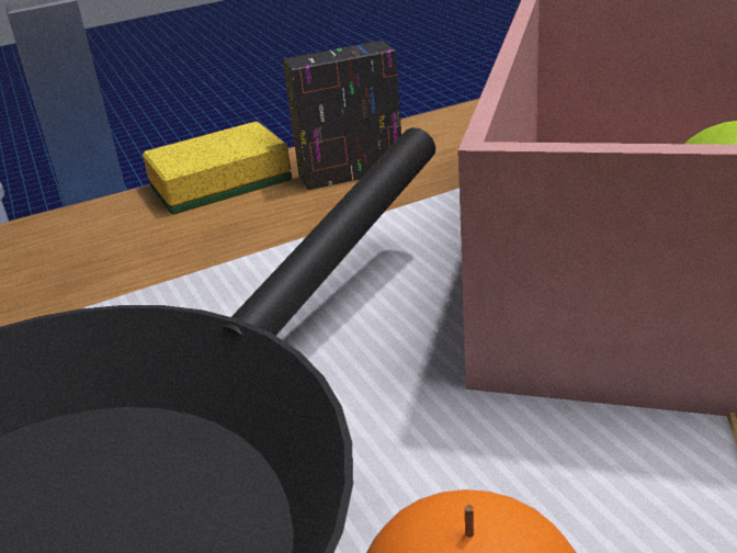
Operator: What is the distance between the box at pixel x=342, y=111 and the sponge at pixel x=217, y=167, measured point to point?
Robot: 95 millimeters
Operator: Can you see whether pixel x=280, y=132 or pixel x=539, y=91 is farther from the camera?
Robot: pixel x=280, y=132
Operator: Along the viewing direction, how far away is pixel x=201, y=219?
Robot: 573 millimeters
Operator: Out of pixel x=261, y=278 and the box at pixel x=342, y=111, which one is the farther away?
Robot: the box at pixel x=342, y=111
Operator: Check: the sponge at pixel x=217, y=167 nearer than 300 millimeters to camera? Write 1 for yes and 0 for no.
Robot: 0
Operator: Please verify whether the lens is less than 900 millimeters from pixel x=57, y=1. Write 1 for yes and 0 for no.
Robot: 0
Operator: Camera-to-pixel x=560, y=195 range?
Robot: 332 millimeters
